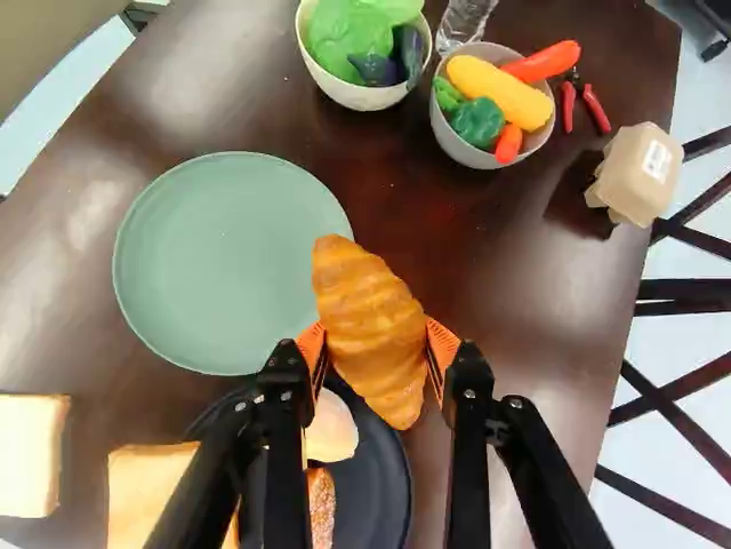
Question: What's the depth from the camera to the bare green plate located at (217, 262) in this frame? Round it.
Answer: I'd estimate 32 centimetres.

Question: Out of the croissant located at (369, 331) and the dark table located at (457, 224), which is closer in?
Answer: The croissant is closest.

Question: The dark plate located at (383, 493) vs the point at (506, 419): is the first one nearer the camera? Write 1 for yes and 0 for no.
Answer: 0

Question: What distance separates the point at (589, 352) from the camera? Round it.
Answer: About 38 centimetres.

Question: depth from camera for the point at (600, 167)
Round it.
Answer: Roughly 41 centimetres from the viewpoint.

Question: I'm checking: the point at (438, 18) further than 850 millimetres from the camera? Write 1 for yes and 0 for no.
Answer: 0

